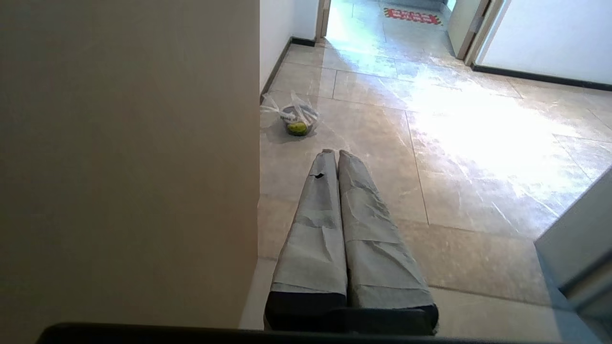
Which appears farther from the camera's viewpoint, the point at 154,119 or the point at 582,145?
the point at 582,145

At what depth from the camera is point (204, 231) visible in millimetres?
415

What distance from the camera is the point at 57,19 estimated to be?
14.8 centimetres

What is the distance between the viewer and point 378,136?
1.463 meters

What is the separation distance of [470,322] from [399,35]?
2.482 m

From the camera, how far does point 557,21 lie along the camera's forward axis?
1979 mm

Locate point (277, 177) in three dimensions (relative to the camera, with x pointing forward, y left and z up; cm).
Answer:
(119.2, 10.9, 0.2)

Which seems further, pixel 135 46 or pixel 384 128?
pixel 384 128

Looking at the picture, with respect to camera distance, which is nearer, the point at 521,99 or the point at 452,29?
the point at 521,99

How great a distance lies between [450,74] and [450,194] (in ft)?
4.169

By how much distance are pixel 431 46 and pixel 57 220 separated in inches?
112.49

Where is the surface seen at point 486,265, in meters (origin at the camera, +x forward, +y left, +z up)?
(0.984, -0.577, -0.279)

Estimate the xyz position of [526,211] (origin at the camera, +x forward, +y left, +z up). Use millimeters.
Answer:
(1188, -848, -129)

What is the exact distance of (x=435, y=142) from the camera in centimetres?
148.3

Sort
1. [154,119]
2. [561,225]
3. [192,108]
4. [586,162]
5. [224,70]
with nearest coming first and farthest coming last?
[154,119] < [192,108] < [224,70] < [561,225] < [586,162]

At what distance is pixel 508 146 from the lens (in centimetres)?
151.8

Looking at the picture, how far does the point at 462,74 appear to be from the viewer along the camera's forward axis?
2149 mm

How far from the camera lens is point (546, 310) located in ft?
2.912

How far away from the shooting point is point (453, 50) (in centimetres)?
253.2

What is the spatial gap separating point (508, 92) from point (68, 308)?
2399mm

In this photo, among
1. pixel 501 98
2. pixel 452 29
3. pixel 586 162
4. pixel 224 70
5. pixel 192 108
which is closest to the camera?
pixel 192 108

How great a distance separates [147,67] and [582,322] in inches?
47.48

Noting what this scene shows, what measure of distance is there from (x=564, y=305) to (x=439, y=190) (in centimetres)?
51.0
